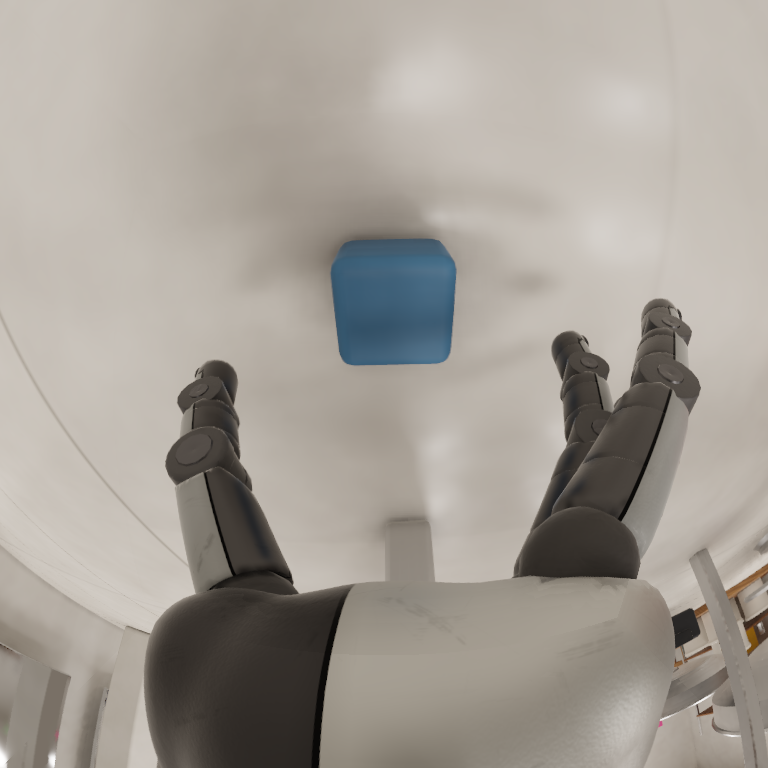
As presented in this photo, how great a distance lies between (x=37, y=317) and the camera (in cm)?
20.1

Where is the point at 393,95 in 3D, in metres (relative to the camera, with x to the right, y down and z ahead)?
(0.005, -0.149, 0.135)

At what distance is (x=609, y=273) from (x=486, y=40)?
164mm

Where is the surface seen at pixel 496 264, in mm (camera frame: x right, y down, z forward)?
(68, -72, 192)

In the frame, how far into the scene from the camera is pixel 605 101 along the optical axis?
0.403 ft

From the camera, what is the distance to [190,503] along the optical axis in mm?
73

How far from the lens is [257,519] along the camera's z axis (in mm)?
75

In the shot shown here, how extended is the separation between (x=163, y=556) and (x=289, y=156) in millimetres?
644

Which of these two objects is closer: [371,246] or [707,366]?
[371,246]

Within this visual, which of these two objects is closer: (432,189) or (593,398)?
(593,398)

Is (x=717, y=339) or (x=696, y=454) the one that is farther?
(x=696, y=454)

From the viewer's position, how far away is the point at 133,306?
0.204 meters

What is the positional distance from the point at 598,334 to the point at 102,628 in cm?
357.2

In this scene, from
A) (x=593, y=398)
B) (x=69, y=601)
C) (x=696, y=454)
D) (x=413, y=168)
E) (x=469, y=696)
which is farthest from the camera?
(x=69, y=601)

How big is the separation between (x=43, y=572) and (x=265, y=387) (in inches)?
90.83

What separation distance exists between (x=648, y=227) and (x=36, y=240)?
460 mm

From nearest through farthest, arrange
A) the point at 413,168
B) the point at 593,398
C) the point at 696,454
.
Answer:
the point at 593,398 → the point at 413,168 → the point at 696,454

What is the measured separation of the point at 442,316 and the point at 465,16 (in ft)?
0.560

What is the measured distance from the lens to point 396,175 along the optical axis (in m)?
0.162

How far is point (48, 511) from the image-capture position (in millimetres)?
454

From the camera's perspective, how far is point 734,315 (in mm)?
197

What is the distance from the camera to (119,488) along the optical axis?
0.352 meters

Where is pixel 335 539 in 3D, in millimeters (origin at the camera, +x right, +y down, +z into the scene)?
(-59, 188, 387)
